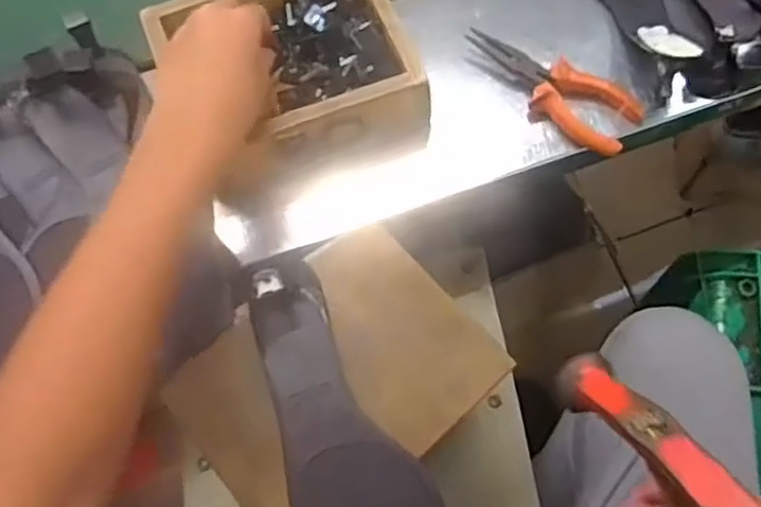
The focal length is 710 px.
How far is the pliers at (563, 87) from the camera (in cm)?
59.1
